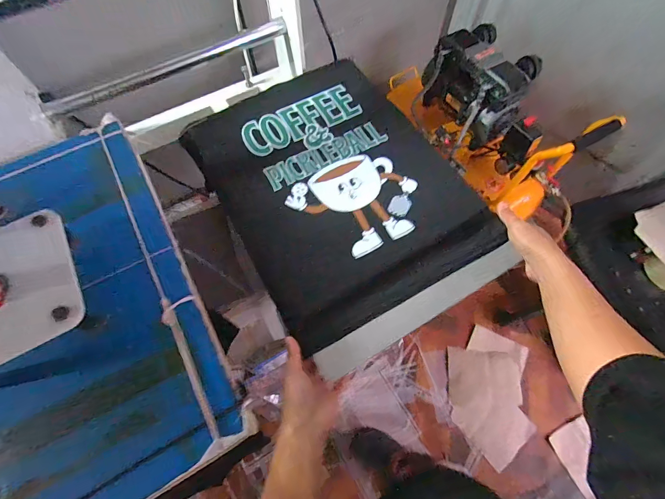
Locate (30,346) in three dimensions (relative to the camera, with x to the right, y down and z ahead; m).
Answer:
(-0.328, 0.105, 0.366)

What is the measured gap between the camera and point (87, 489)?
1.418 feet

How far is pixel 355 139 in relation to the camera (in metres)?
0.66

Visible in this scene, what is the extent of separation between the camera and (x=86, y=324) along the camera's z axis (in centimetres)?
48.4

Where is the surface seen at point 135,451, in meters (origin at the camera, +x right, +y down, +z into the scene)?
(-0.277, 0.284, 0.474)

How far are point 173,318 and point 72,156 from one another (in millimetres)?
404

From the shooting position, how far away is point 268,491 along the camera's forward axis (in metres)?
0.37

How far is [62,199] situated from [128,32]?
1.558 ft

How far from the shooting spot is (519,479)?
1.11 metres

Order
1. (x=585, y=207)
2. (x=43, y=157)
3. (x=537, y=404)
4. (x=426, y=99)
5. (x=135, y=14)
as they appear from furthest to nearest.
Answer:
(x=537, y=404) > (x=426, y=99) > (x=585, y=207) > (x=135, y=14) > (x=43, y=157)

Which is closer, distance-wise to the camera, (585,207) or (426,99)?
(585,207)

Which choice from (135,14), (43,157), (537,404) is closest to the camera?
(43,157)

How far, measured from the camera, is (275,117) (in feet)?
2.28

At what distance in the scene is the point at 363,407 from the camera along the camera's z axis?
1245 mm

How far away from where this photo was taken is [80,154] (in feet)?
2.05

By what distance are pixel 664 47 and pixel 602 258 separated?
580 millimetres

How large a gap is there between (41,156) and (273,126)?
407 mm

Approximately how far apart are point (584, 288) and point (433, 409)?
3.150 feet

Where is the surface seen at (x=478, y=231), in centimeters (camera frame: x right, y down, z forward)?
(25.1, -3.0, 57.9)

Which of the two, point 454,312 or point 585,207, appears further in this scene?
point 454,312

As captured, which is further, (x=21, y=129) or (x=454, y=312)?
(x=454, y=312)

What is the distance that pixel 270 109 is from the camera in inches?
27.87

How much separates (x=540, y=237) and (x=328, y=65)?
0.62m
